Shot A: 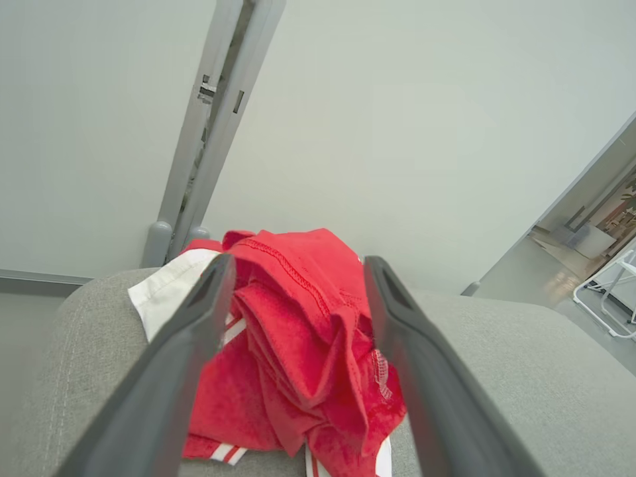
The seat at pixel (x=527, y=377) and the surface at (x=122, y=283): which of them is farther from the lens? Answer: The seat at pixel (x=527, y=377)
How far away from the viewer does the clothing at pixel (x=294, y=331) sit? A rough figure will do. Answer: 15 cm
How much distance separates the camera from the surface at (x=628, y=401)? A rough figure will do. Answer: 56 cm
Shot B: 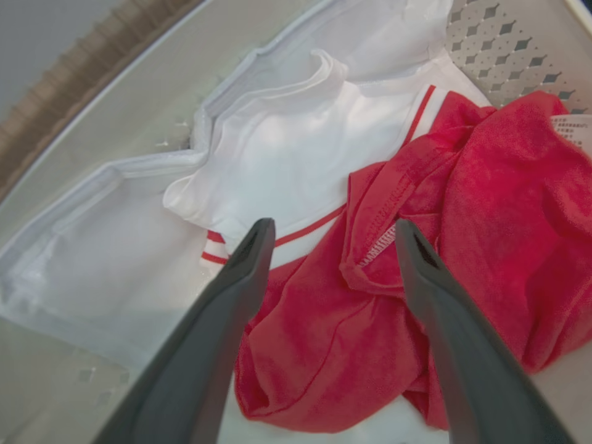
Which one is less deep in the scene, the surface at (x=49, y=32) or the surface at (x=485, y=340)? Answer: The surface at (x=485, y=340)
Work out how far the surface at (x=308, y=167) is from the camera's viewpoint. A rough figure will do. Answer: 20 cm
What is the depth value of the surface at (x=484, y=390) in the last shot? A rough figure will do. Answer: 6 cm
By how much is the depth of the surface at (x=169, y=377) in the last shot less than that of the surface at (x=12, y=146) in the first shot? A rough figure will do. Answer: 33 cm
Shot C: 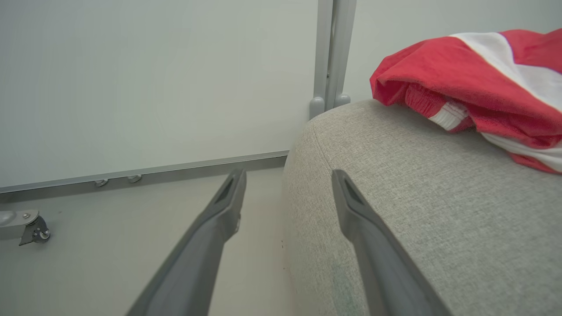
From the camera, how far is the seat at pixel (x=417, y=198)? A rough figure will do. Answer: 15 cm
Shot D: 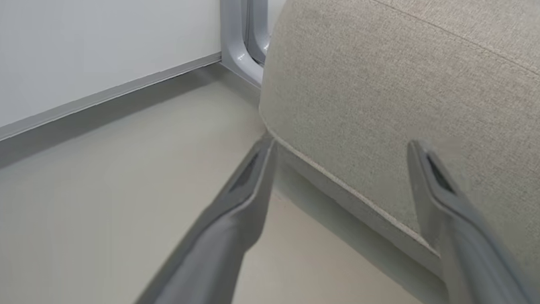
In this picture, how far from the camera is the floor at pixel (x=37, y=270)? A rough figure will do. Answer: 39 cm
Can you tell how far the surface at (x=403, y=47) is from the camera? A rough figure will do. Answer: 28 cm
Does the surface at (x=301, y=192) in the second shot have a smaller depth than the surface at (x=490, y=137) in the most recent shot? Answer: Yes
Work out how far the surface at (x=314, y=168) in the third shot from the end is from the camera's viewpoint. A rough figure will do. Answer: 20 cm
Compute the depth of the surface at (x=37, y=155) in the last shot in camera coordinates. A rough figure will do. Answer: 49 cm
